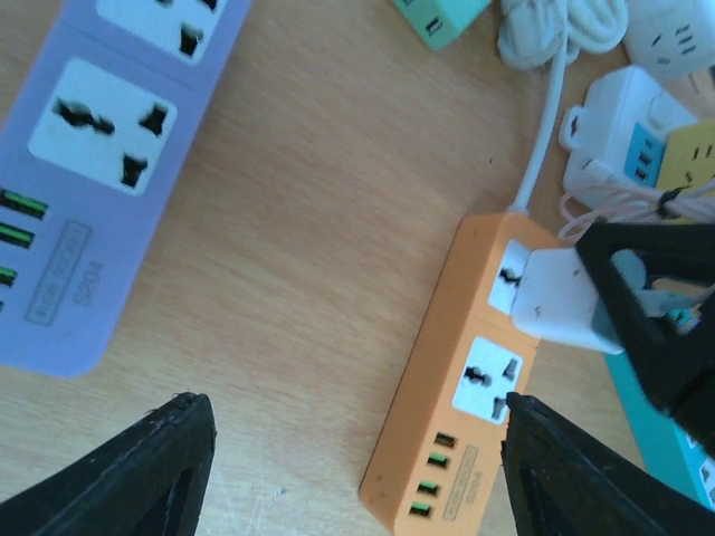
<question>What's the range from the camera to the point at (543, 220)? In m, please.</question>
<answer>0.261 meters</answer>
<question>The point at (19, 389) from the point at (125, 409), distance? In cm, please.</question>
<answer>3.5 centimeters</answer>
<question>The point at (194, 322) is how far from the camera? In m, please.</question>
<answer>0.178 meters</answer>
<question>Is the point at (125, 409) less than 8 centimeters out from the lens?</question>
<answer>no</answer>
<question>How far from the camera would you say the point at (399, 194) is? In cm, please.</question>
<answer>21.8 centimeters</answer>
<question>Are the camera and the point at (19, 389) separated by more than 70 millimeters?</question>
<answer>yes</answer>
